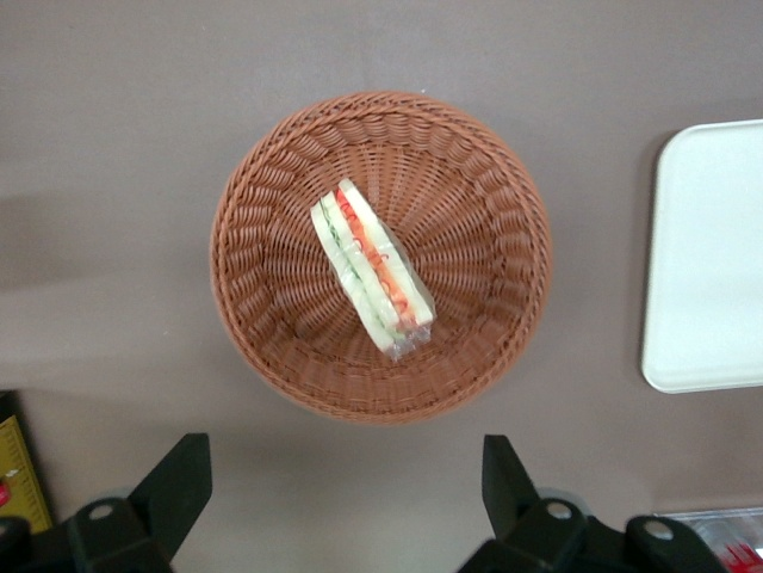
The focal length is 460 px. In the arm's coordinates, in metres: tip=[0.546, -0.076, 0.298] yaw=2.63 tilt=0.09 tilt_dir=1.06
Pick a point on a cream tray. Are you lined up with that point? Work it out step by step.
Cream tray: pixel (709, 257)
Going straight down, the gripper lands at: (366, 297)
Gap right in the picture: about 0.334 m
Gap up in the picture: about 0.006 m
Picture right, in the arm's axes = (cos(yaw), sin(yaw)) = (cos(2.63), sin(2.63)) = (-0.872, 0.490)
Picture up, in the arm's axes = (-sin(yaw), cos(yaw)) = (-0.490, -0.872)
Move = gap right * picture right + gap up * picture up = 0.334 * (-0.872, 0.490) + 0.006 * (-0.490, -0.872) = (-0.294, 0.158) m
Target = tip + move = (0.546, -0.076) + (-0.294, 0.158) = (0.252, 0.082) m
Length of the move = sqrt((-0.294)^2 + 0.158^2) = 0.334 m
Lined up (within 0.02 m)? 0.334 >= 0.02, so no
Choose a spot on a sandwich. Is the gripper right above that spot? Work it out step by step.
Sandwich: pixel (372, 285)
Going straight down, the gripper lands at: (366, 297)
Gap right in the picture: about 0.005 m
Gap up in the picture: about 0.008 m
Picture right, in the arm's axes = (cos(yaw), sin(yaw)) = (cos(2.63), sin(2.63)) = (-0.872, 0.490)
Picture up, in the arm's axes = (-sin(yaw), cos(yaw)) = (-0.490, -0.872)
Move = gap right * picture right + gap up * picture up = 0.005 * (-0.872, 0.490) + 0.008 * (-0.490, -0.872) = (-0.008, -0.005) m
Target = tip + move = (0.546, -0.076) + (-0.008, -0.005) = (0.538, -0.081) m
Length of the move = sqrt((-0.008)^2 + (-0.005)^2) = 0.009 m
Lined up (within 0.02 m)? 0.009 < 0.02, so yes
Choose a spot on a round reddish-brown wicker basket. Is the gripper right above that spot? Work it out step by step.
Round reddish-brown wicker basket: pixel (246, 228)
Going straight down, the gripper lands at: (366, 297)
Gap right in the picture: about -0.106 m
Gap up in the picture: about 0.045 m
Picture right, in the arm's axes = (cos(yaw), sin(yaw)) = (cos(2.63), sin(2.63)) = (-0.872, 0.490)
Picture up, in the arm's axes = (-sin(yaw), cos(yaw)) = (-0.490, -0.872)
Move = gap right * picture right + gap up * picture up = -0.106 * (-0.872, 0.490) + 0.045 * (-0.490, -0.872) = (0.070, -0.091) m
Target = tip + move = (0.546, -0.076) + (0.070, -0.091) = (0.616, -0.167) m
Length of the move = sqrt(0.070^2 + (-0.091)^2) = 0.115 m
Lined up (within 0.02 m)? 0.115 >= 0.02, so no
